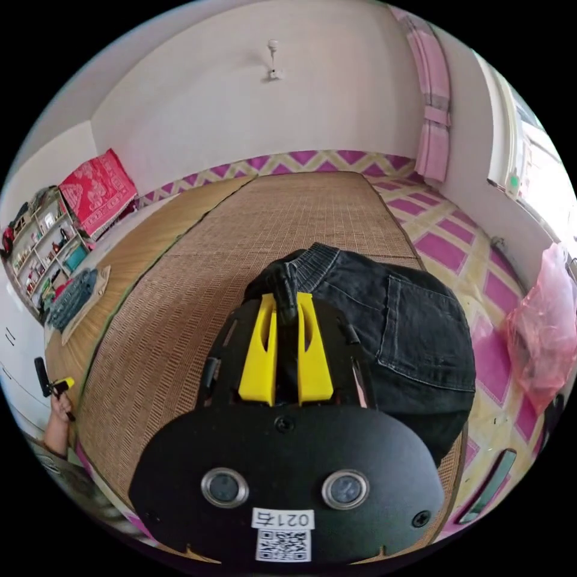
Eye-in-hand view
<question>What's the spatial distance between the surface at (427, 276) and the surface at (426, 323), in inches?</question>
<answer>5.8 inches</answer>
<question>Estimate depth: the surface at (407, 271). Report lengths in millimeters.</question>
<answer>360 millimeters</answer>
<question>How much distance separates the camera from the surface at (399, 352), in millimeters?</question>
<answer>236 millimeters</answer>
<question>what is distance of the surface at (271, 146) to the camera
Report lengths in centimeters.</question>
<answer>117.9 centimeters</answer>
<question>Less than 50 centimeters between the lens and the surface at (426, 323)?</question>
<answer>Yes</answer>
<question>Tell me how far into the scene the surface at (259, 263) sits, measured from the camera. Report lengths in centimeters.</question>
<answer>50.6 centimeters</answer>
